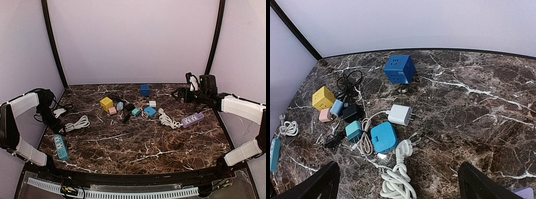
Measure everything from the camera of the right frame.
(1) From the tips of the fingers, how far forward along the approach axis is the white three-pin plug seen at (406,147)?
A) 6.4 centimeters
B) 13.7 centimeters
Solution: B) 13.7 centimeters
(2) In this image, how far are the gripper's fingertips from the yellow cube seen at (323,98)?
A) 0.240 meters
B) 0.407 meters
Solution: B) 0.407 meters
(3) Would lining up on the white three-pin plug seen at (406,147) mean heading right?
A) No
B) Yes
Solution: B) Yes
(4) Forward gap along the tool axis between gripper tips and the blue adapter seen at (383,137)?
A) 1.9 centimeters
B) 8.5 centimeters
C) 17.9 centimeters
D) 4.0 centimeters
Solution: C) 17.9 centimeters
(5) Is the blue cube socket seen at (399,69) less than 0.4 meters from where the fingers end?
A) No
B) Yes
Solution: B) Yes
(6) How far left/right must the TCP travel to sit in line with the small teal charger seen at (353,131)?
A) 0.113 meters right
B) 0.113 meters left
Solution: B) 0.113 meters left
